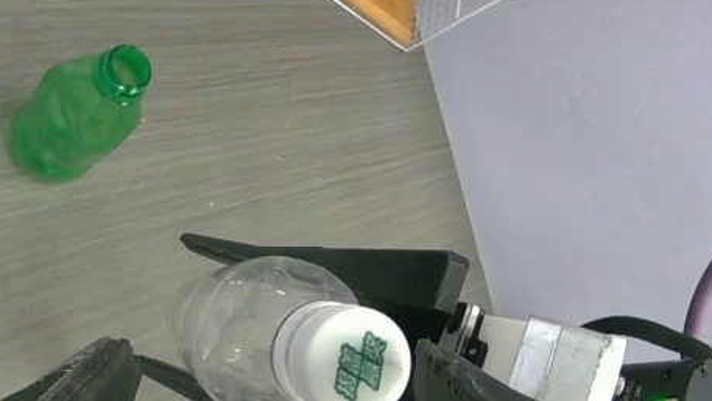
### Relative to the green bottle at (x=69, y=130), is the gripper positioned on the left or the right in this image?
right

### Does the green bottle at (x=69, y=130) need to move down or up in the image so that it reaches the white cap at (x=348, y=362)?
down

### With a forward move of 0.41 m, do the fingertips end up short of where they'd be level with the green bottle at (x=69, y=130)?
No

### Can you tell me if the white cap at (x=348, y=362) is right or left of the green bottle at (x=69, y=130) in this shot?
right

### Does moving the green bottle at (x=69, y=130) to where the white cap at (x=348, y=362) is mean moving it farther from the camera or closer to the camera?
closer

